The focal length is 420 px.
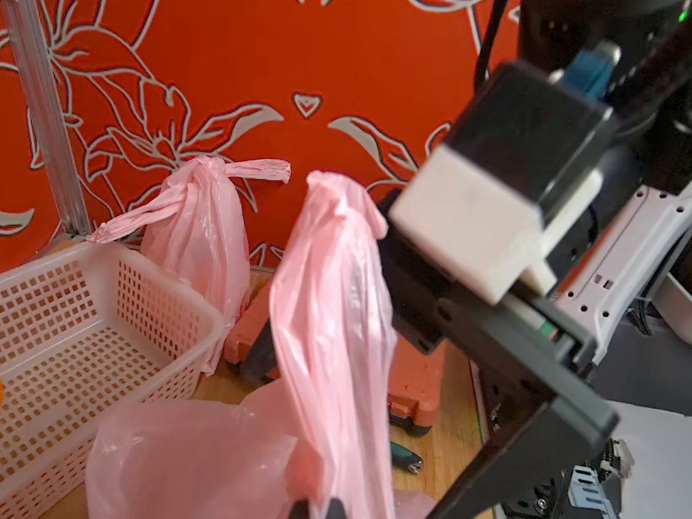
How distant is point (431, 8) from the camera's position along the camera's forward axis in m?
0.598

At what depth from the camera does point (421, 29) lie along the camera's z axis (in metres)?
0.611

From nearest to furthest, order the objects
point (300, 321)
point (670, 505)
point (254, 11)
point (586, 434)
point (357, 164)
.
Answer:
point (300, 321) → point (586, 434) → point (670, 505) → point (254, 11) → point (357, 164)

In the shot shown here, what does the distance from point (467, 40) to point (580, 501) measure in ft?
1.816

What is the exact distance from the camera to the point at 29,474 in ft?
1.004

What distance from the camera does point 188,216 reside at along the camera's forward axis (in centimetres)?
51.3

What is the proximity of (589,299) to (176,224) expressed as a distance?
1.495 feet

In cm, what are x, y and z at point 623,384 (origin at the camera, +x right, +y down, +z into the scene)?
(38.5, 16.5, 61.3)

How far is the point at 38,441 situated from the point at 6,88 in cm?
51.9

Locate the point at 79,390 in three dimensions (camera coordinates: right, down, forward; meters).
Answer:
(-0.321, 0.148, 0.481)

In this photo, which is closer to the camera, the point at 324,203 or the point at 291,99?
the point at 324,203

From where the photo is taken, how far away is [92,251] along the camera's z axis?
546 mm

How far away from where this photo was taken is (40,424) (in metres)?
0.438

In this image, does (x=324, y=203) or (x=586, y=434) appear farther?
(x=586, y=434)

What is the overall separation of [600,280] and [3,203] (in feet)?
2.729

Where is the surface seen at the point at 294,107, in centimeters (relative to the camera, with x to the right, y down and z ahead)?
(-8.3, -22.3, 67.7)

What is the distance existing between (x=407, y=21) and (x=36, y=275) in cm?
57.7

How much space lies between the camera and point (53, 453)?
1.063ft

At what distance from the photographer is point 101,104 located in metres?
0.702

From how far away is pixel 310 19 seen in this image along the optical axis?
2.023 ft

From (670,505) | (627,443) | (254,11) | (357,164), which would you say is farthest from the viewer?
(357,164)

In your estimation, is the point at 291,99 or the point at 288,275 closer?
the point at 288,275

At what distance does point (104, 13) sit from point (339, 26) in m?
0.358
